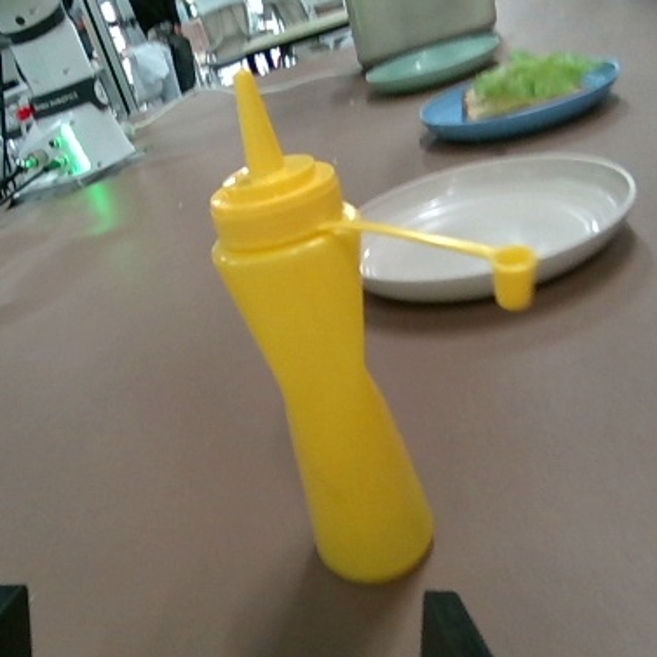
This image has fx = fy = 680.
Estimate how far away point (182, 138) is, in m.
1.18
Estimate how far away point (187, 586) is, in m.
0.28
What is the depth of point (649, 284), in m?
0.36
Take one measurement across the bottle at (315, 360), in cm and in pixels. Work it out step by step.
Real span ≈ 17.8 cm
Endpoints: (242, 72), (372, 582)
Span in the image = √((372 - 242)² + (582 - 72)²) = 526 px
